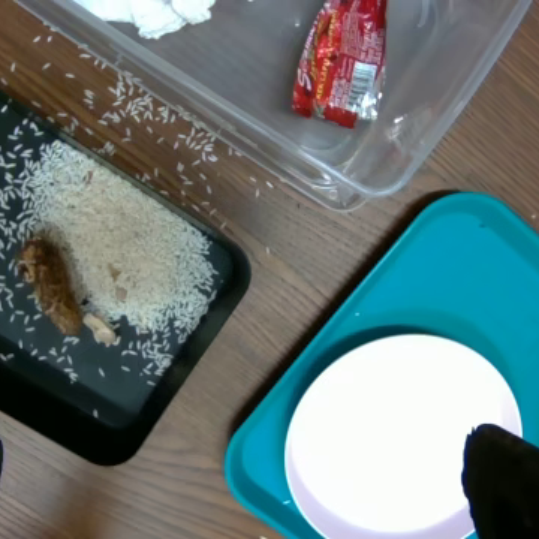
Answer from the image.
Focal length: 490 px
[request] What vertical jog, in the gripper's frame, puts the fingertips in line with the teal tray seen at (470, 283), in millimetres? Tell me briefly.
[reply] Move 103 millimetres down.
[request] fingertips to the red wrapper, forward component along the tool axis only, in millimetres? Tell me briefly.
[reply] 279 millimetres.
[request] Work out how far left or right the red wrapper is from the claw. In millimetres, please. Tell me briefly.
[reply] Maybe 70 millimetres to the right.
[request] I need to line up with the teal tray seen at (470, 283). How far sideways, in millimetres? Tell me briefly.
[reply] Best guess: 183 millimetres to the right.
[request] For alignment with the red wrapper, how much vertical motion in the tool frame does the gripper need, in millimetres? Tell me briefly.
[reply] You need 56 millimetres up.
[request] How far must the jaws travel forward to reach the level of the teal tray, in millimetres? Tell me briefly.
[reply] I'd say 265 millimetres.
